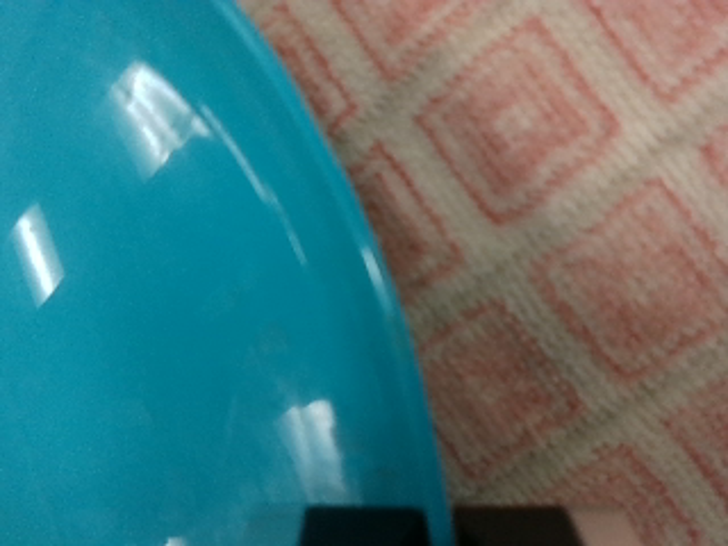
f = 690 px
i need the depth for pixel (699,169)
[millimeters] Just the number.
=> 75
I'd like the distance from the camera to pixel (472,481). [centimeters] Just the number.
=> 8.7
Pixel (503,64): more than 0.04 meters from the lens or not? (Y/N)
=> Y.
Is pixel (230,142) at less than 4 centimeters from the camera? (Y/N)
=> N.
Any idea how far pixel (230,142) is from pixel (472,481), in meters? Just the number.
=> 0.053
